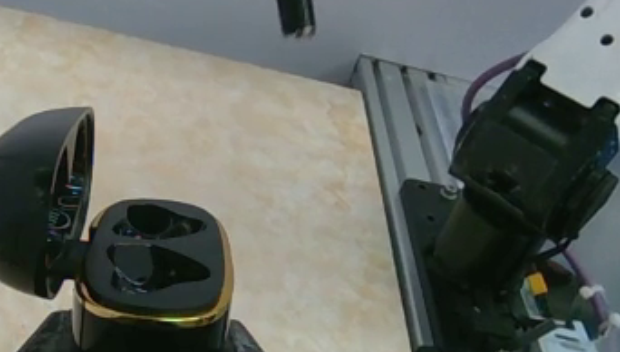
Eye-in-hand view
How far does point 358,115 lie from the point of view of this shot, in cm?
I'd say 74.2 centimeters.
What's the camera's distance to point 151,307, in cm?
9.9 centimeters or so.
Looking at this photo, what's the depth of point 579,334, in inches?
It's roughly 22.8 inches from the lens.
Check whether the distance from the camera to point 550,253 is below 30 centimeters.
No
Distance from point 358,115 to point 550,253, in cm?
Roughly 25.7 centimeters in a straight line.
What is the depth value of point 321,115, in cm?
The camera is 72.2 centimeters from point 321,115.
